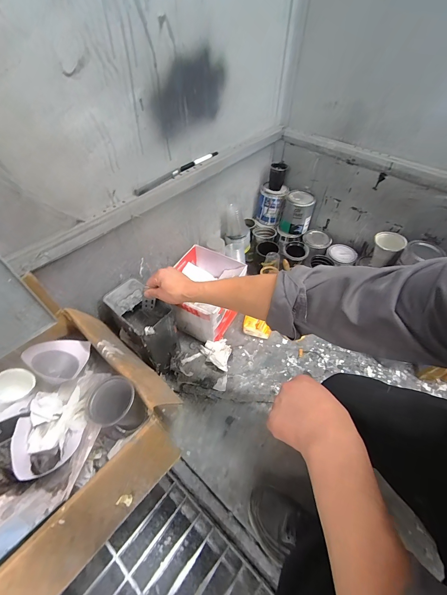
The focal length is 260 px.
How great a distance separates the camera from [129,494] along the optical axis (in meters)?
0.490

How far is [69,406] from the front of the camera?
0.506 meters

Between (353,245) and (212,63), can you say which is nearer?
(212,63)

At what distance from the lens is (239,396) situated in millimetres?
778

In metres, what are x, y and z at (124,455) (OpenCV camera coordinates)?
(-0.167, 0.267, 0.444)

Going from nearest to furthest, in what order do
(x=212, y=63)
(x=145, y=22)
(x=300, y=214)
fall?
1. (x=145, y=22)
2. (x=212, y=63)
3. (x=300, y=214)

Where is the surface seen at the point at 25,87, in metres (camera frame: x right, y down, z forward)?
(-0.301, -0.319, 0.399)

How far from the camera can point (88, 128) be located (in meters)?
0.485

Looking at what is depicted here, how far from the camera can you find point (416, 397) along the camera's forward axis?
0.532m

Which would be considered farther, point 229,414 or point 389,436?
point 229,414

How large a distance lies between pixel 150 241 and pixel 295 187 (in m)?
0.639

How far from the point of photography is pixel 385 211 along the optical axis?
34.63 inches

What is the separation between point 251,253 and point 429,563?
100.6 cm

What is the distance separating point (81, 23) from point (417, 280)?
0.606 meters

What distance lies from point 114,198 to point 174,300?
0.276 m

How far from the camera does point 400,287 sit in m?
0.282

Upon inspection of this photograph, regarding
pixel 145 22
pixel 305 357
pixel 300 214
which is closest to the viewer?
pixel 145 22

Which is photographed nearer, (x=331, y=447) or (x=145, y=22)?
(x=331, y=447)

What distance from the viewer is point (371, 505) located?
0.716ft

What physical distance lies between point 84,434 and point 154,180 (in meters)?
0.569

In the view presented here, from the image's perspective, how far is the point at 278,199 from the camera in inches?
39.38

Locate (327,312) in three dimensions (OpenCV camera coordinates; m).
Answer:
(0.142, 0.020, 0.359)

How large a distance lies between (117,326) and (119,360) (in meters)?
0.221
